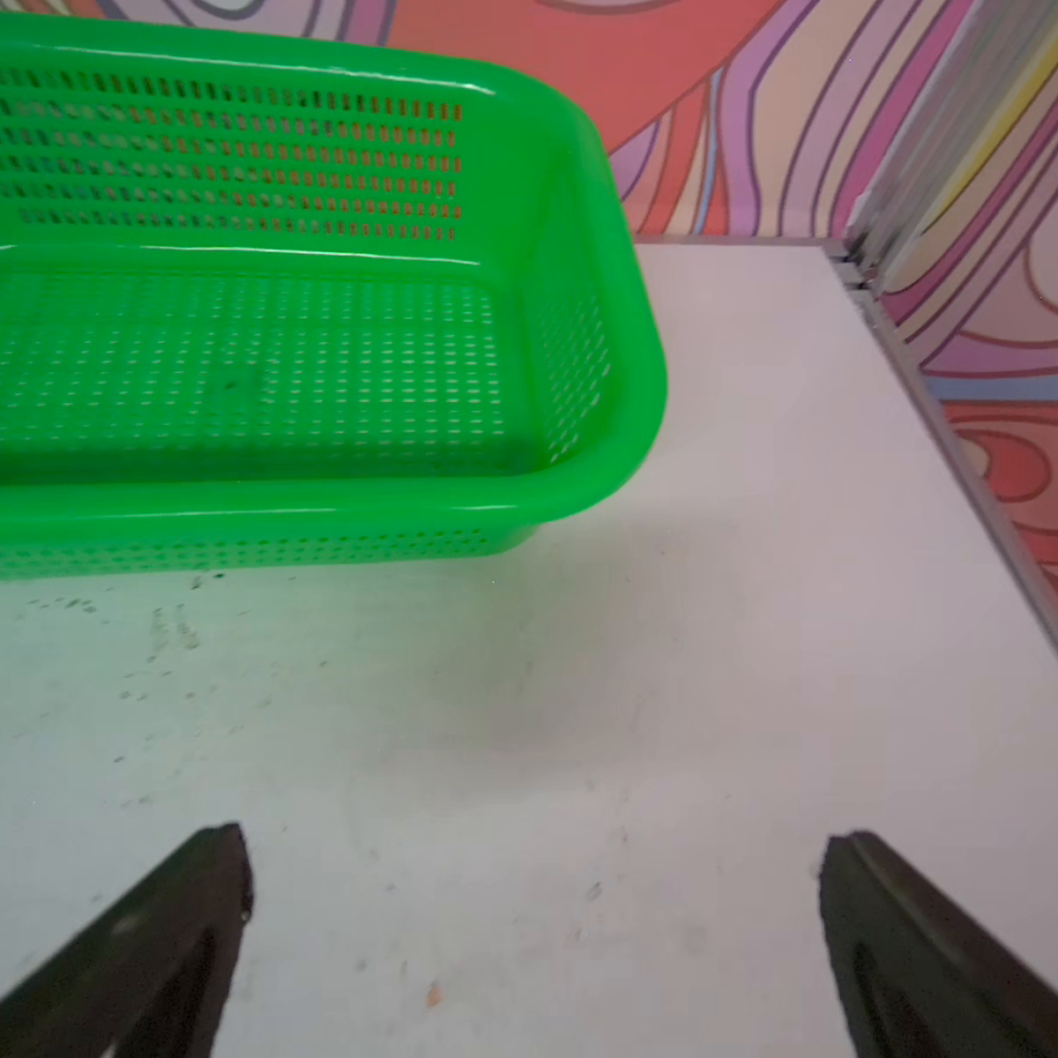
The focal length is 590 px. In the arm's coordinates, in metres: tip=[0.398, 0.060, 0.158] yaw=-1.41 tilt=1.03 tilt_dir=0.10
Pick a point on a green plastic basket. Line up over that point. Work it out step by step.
Green plastic basket: pixel (167, 299)
Where the gripper would land: (507, 901)
Error right in the image ≈ -0.210 m
Error up in the image ≈ 0.276 m
Image right, in the arm's axes = (cos(yaw), sin(yaw)) = (cos(-1.41), sin(-1.41)) = (0.160, -0.987)
Image up, in the arm's axes = (-sin(yaw), cos(yaw)) = (0.987, 0.160)
Move = error right × image right + error up × image up = -0.210 × (0.160, -0.987) + 0.276 × (0.987, 0.160) = (0.239, 0.251) m
Goal = tip + move = (0.398, 0.060) + (0.239, 0.251) = (0.637, 0.311) m
Length of the move = √(0.239² + 0.251²) = 0.347 m
Lined up before the move (within 0.02 m)? 0.347 ≥ 0.02, so no
